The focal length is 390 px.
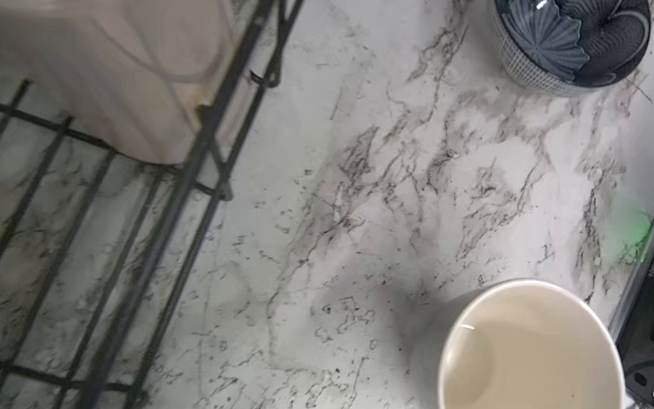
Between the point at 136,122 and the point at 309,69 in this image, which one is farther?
the point at 309,69

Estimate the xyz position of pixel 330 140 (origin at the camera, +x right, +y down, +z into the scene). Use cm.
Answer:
(0.5, -3.9, 26.7)

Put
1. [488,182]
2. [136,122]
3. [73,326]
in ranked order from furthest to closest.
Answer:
[488,182] > [73,326] > [136,122]

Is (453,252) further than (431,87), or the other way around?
(431,87)

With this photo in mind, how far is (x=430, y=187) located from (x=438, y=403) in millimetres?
154

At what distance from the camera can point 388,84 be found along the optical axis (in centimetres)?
27.8

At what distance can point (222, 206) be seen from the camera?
25.5 centimetres

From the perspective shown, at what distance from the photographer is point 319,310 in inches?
9.40

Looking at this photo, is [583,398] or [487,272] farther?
[487,272]

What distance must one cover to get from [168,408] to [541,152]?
0.287m

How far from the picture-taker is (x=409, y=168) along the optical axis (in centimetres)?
26.2

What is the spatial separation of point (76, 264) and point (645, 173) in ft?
1.278

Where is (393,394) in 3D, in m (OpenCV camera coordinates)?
(0.041, 0.109, 0.225)

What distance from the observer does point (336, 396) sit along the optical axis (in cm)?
22.6

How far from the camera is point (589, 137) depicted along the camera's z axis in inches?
10.62

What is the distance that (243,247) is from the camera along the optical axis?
0.249 meters

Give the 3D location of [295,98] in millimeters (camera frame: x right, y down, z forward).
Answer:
(-17, -65, 274)

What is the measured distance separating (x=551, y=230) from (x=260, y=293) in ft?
0.665

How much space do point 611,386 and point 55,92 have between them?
25.0cm

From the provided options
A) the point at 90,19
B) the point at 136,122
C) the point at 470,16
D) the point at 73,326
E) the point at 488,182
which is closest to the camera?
the point at 90,19

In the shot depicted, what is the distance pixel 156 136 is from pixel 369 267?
0.428ft

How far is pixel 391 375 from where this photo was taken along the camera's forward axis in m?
0.228

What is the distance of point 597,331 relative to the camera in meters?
0.138
